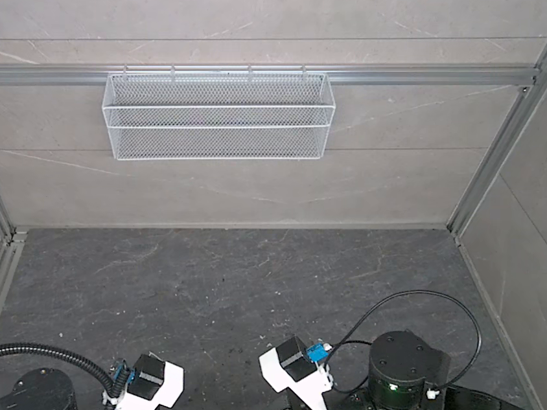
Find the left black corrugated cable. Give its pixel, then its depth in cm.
(86, 369), 43.0 cm
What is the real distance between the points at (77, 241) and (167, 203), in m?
0.251
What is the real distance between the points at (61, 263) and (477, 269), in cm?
105.0
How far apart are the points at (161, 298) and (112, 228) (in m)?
0.267
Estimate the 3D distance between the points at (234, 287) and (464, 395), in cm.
67.3
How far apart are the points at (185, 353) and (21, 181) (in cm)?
60.7
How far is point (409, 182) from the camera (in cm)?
116.4
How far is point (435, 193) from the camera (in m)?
1.193
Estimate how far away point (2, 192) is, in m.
1.185
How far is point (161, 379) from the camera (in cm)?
44.3
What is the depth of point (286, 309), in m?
1.073
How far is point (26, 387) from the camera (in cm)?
43.7
